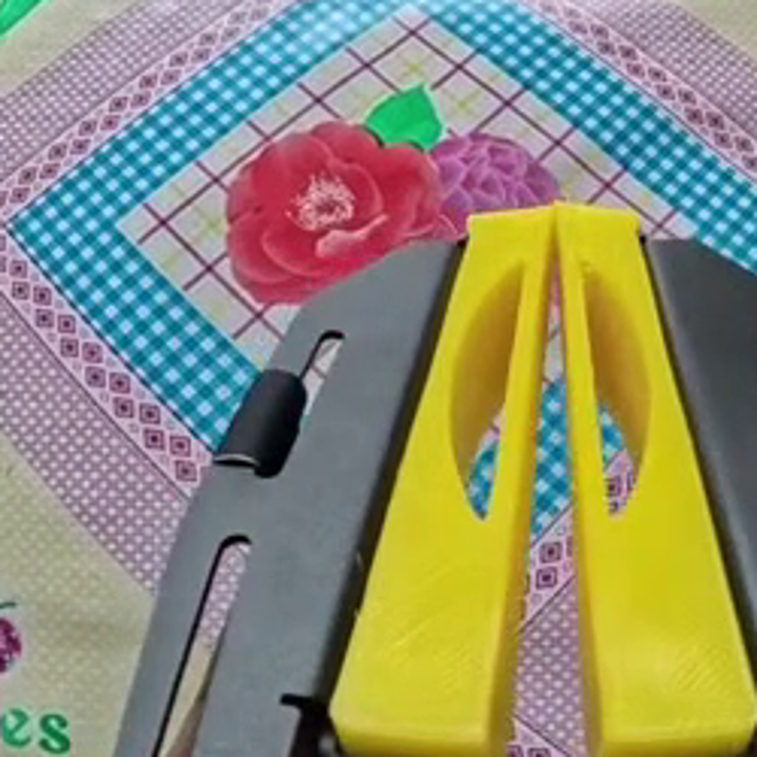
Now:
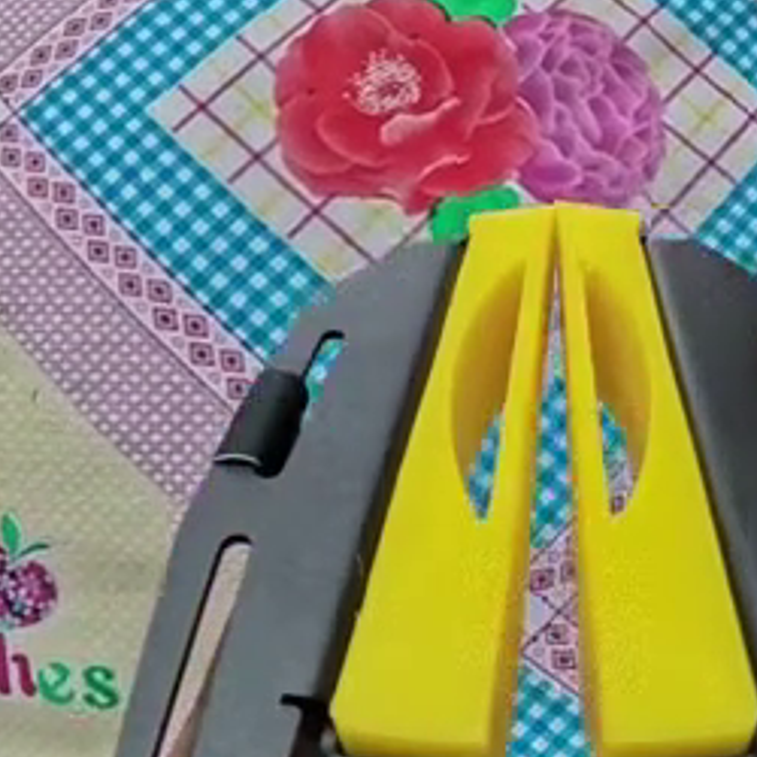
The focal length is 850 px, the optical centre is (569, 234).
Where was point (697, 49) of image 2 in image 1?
[608, 167]
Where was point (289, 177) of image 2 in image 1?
[236, 285]
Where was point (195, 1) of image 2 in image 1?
[161, 130]
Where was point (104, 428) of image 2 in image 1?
[69, 501]
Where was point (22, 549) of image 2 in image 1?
out of view
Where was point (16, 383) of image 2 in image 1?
out of view
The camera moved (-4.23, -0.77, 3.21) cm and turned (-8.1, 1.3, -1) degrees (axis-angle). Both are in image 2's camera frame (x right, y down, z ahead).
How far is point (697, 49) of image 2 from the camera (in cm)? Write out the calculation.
In image 1: (608, 167)
Lens distortion: small
Corrected for the turn = (608, 167) rotated by (8.1, -1.3, 1) degrees = (592, 45)
Disparity in x = 592 - 697 = -105 px
Pixels from centre = 592 - 569 = 23 px
Depth = (focal length * move right - pixels from centre * move ahead) / disparity = (850 * (-4.23) - 23 * 3.21) / (-105) = (-3595.5 - 73.83) / (-105) = -3669.33 / (-105) = 34.9 cm
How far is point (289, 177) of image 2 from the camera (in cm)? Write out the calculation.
In image 1: (236, 285)
Lens distortion: too large to triangulate
Depth: about 29.4 cm
